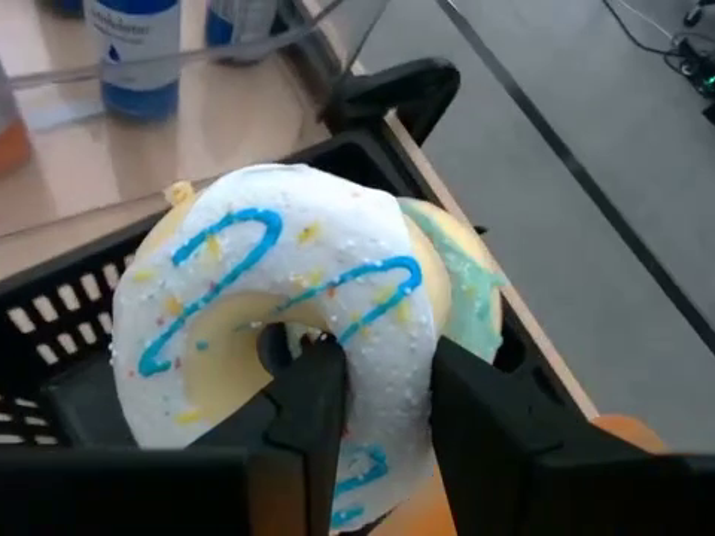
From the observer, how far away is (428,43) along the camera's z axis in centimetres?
179.5

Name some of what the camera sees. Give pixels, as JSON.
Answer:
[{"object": "white-iced donut", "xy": [286, 322]}, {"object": "small black basket", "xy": [26, 322]}]

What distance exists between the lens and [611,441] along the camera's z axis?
0.063m

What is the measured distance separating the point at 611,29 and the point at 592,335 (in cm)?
163.3

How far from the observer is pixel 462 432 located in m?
0.080

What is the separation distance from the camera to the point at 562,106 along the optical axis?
1877 mm

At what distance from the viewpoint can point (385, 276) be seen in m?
0.094

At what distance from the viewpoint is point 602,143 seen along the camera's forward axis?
6.062 ft

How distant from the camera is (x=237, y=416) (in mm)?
68

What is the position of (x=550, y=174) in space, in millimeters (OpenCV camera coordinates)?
(655, -317, 1675)

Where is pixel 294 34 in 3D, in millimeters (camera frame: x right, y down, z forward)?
(-34, -124, 257)

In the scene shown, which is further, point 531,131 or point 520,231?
point 531,131

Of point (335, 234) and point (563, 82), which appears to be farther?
point (563, 82)

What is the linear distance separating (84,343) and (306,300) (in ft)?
0.367

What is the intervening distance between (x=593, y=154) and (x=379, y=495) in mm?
1956

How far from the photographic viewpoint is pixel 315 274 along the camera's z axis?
0.313 feet

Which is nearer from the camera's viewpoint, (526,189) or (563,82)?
(526,189)

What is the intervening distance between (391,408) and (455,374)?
19 millimetres
